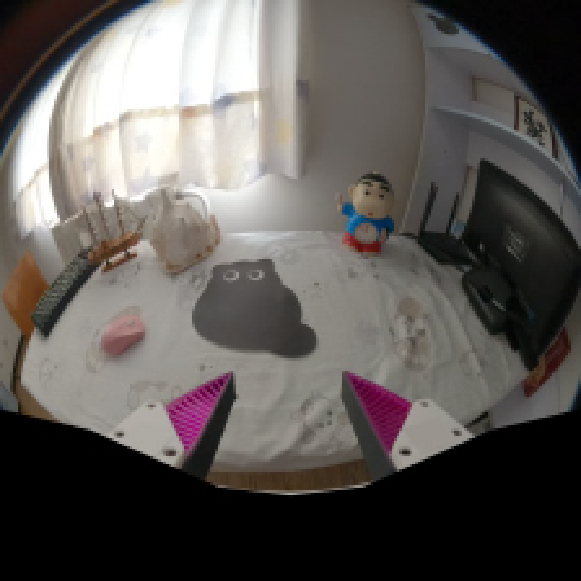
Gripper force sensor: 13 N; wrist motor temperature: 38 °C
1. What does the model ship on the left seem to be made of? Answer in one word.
Wood
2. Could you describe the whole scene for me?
A table with a pale patterned cloth stands beside a bright curtained window. On it are a model sailing ship, a keyboard, a pale bag-like object, a pink item, a dark grey animal-shaped mat with eyes, a cartoon boy figure in a blue top and a black monitor. Two gripper fingers with magenta ribbed insides reach in from the bottom.
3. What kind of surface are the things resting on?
They are on a table covered with a pale, patterned cloth.
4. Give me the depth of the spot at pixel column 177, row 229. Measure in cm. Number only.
46.5
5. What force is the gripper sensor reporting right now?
It reads 13 N.
